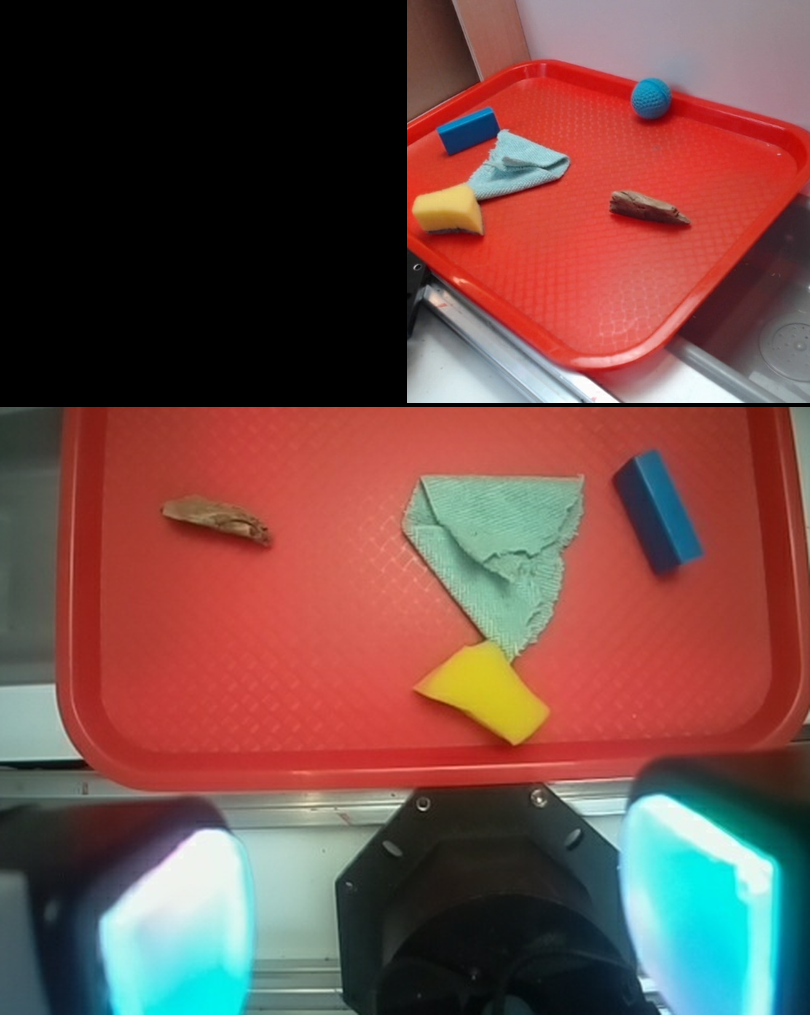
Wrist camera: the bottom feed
What width must the gripper clear to close on the blue block at 656,513, in centimeters?
=> 2.8 cm
Estimate the physical length of the blue block at 656,513 from the picture. Answer in centimeters.
=> 5.9 cm
Compute the depth of the red tray at 434,766 in camera coordinates. Answer in centimeters.
=> 27.1 cm
